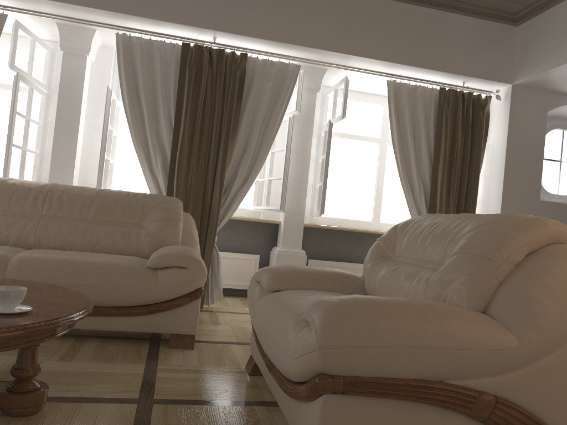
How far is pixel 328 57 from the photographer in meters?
4.41

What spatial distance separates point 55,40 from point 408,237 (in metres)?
4.05

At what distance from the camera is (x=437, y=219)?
7.25 ft

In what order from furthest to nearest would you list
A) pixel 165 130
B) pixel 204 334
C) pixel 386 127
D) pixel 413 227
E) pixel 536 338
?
pixel 386 127 > pixel 165 130 > pixel 204 334 > pixel 413 227 > pixel 536 338

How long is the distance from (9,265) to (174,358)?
1014 mm

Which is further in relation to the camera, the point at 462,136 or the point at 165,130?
the point at 462,136

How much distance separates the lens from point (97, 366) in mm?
2363

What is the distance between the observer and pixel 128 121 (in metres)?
4.08

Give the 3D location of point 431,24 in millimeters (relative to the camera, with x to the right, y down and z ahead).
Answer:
(1339, -1711, 4456)

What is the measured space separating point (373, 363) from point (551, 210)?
4078mm

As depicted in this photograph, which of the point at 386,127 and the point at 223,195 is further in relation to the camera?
the point at 386,127

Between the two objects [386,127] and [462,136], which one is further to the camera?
[386,127]

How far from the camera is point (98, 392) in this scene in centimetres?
203

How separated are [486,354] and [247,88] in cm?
331

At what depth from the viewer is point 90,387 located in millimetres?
2074

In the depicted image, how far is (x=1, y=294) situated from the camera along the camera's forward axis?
157 centimetres

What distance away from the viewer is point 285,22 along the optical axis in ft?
13.7

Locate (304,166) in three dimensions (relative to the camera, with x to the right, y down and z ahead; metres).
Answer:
(0.20, -0.44, 4.75)

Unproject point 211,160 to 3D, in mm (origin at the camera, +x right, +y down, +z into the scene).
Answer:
(-609, -441, 4135)

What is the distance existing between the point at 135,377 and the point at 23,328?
0.91 metres

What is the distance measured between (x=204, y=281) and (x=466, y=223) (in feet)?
4.98

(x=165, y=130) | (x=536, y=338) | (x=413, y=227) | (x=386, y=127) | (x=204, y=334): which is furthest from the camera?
(x=386, y=127)

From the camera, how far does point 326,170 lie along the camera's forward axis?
4606 mm
